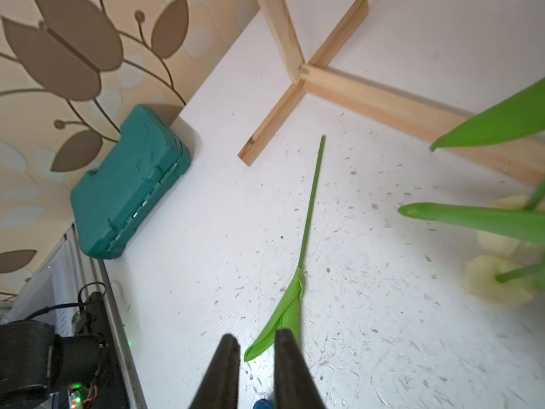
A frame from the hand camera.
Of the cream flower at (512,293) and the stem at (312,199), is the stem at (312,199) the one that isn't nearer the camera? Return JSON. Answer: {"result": "yes"}
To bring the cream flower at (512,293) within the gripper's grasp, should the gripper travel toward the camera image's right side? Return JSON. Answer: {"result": "yes"}
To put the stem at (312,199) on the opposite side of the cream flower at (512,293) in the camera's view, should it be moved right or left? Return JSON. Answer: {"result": "right"}
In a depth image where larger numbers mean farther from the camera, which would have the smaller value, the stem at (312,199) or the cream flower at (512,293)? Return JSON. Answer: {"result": "the cream flower"}
